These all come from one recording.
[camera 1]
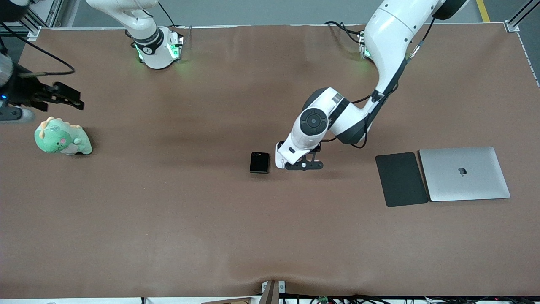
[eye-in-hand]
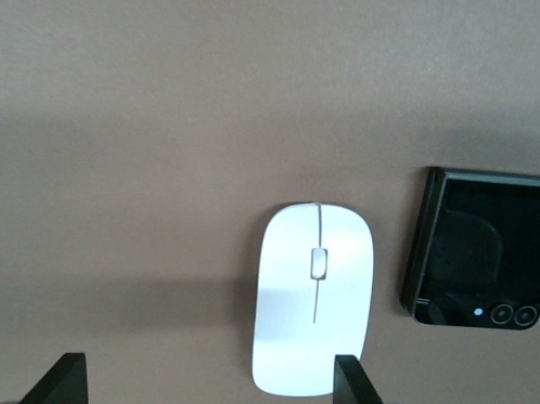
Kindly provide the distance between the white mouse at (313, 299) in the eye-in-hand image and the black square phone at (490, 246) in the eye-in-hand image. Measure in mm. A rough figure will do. 94mm.
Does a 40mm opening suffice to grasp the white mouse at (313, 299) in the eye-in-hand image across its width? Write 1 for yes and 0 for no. 0
